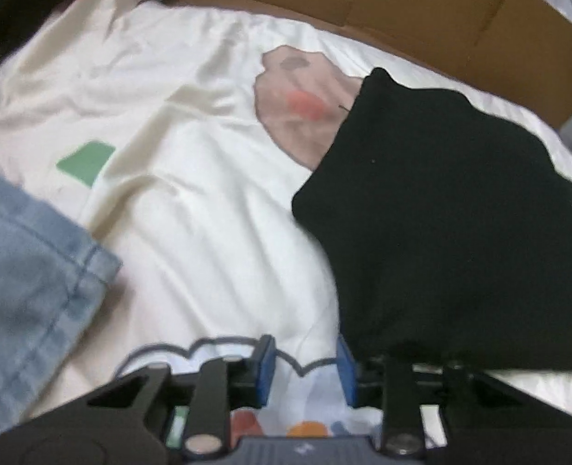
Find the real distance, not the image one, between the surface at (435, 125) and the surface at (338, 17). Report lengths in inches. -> 12.6 inches
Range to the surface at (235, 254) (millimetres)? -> 190 millimetres
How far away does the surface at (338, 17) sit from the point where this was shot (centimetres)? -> 46.5 centimetres
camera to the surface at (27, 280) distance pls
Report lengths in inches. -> 5.1 inches
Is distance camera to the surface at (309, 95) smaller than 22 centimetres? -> no
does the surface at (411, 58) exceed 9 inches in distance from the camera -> yes
